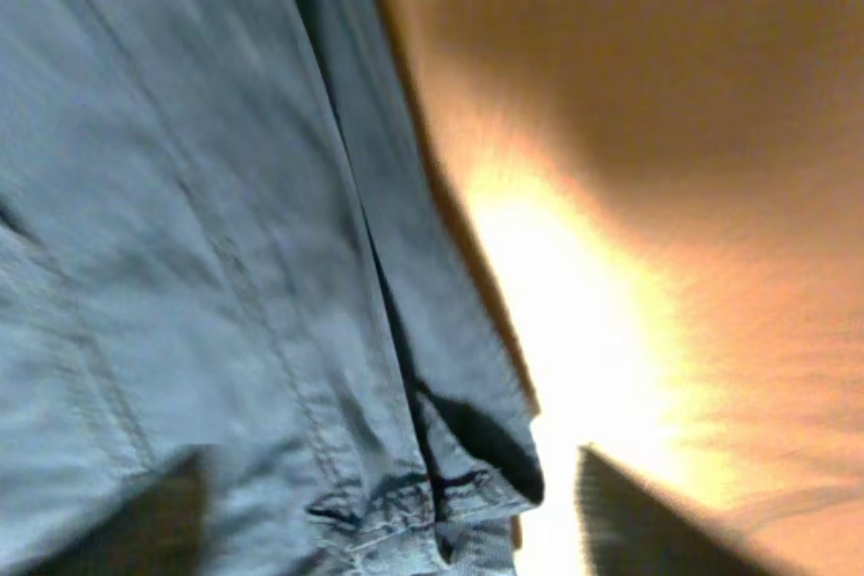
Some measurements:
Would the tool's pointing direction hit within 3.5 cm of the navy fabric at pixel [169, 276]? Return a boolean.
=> False
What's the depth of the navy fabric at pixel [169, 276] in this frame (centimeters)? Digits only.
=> 15.7
